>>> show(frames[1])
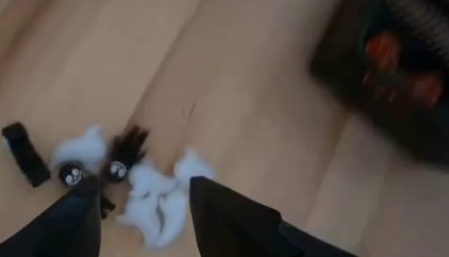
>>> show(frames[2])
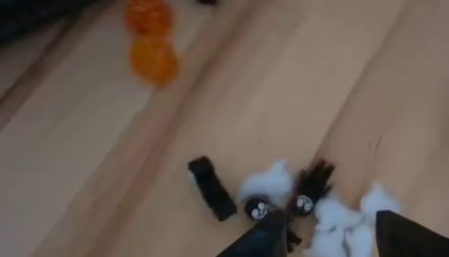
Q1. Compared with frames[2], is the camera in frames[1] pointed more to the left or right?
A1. right

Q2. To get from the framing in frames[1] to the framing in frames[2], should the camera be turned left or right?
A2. left

